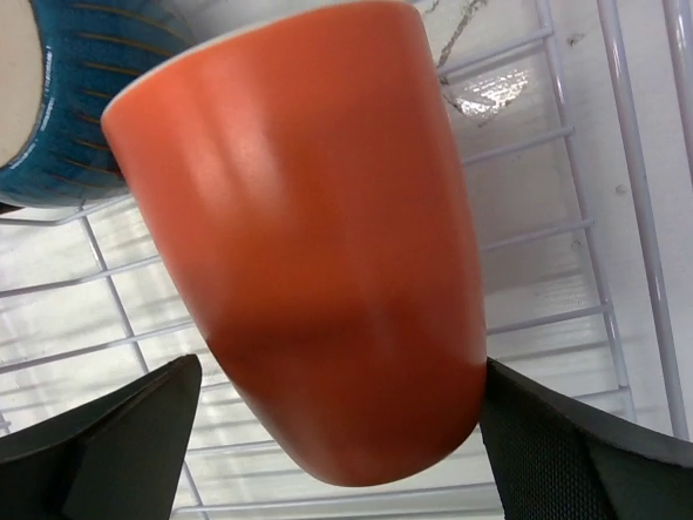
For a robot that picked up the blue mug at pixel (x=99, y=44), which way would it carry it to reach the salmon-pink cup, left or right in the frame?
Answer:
right
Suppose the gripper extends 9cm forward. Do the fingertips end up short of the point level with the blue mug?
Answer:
nope
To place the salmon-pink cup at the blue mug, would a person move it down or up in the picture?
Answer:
up
